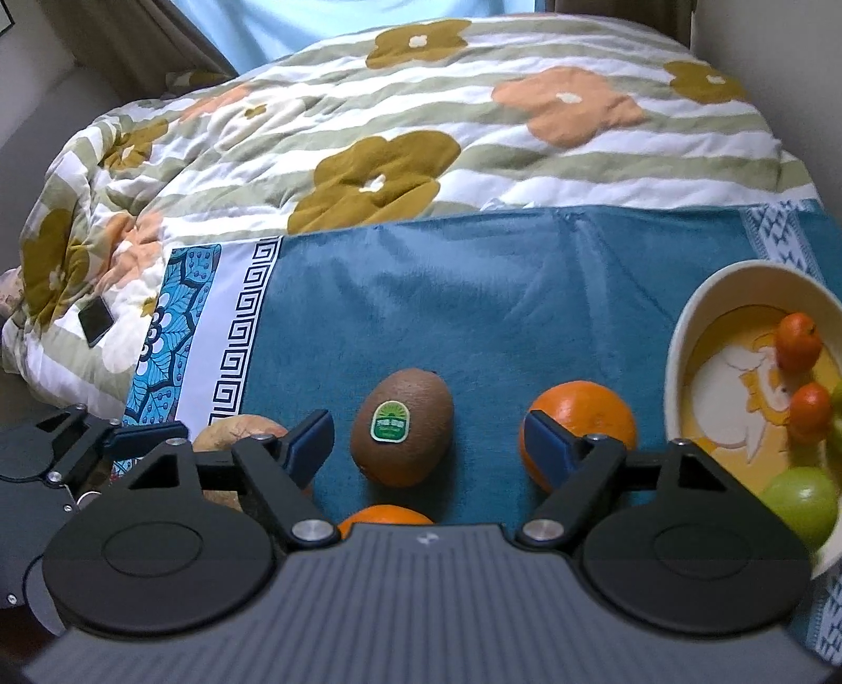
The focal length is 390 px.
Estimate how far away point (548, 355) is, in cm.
23.0
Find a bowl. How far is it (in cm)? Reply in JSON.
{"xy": [726, 395], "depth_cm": 18.6}
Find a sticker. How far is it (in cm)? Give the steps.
Pixel: (390, 423)
Edge pixels: (387, 442), (393, 400)
Apparent size = √((393 - 387)² + (442 - 400)²) = 42 px
True size ≈ 2.1 cm
Distance from the camera = focal length · true size / apparent size = 390 · 2.1 / 42 = 19.5 cm
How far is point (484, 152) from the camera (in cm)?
60.6
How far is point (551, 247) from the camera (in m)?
0.266
